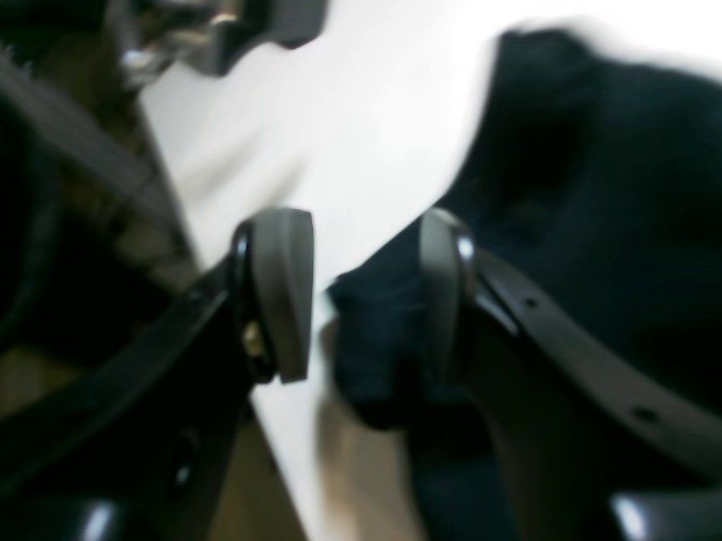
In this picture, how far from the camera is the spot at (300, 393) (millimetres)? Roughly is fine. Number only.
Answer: 232
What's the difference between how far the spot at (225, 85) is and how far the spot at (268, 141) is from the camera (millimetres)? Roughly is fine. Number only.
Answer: 64
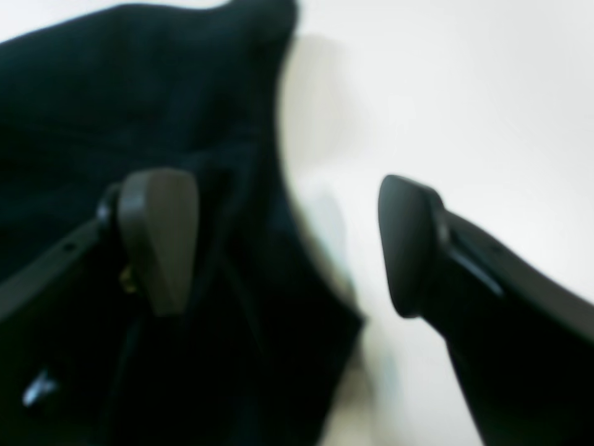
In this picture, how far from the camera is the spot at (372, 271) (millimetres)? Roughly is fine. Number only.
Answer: 149
